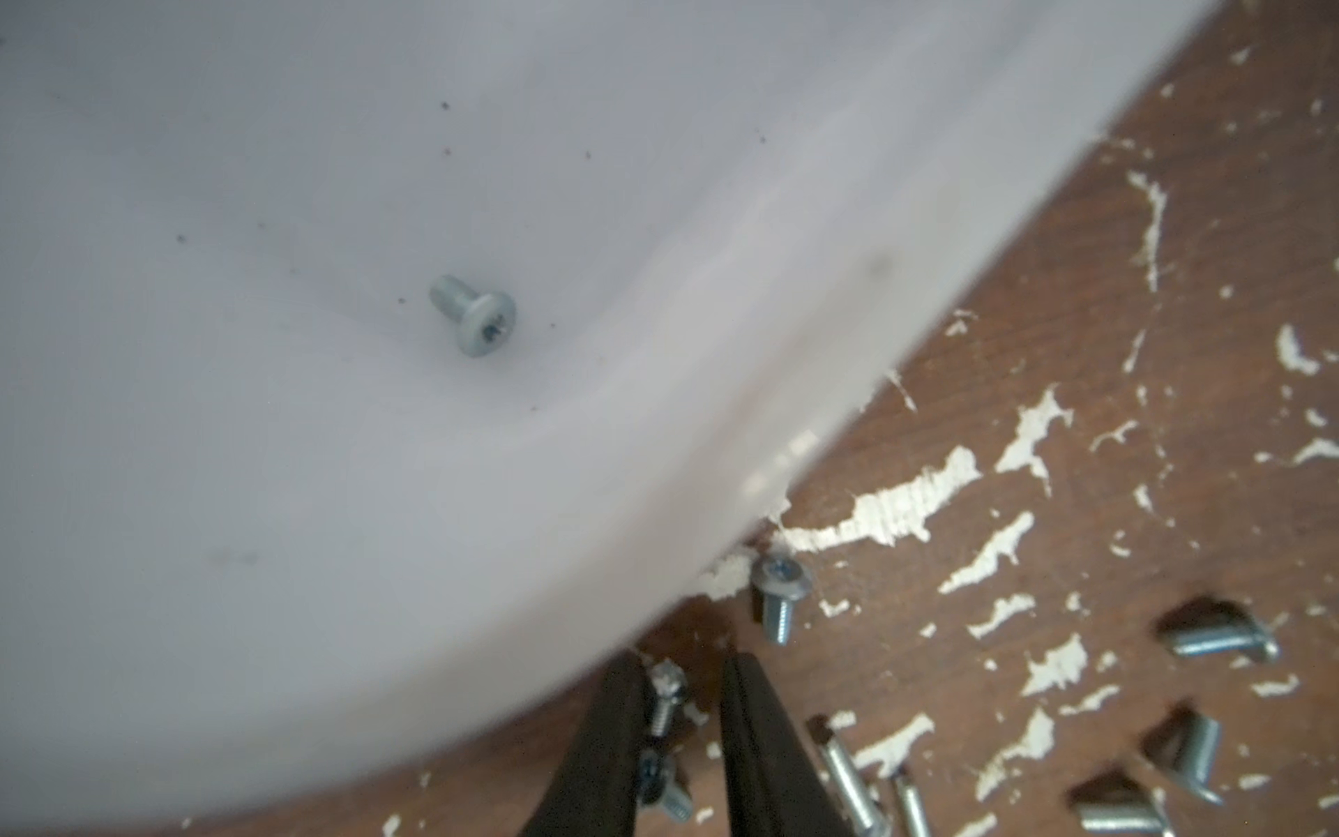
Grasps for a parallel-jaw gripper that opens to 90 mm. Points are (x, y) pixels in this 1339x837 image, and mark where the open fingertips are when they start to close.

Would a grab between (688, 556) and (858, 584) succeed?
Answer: Yes

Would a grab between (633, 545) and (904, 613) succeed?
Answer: Yes

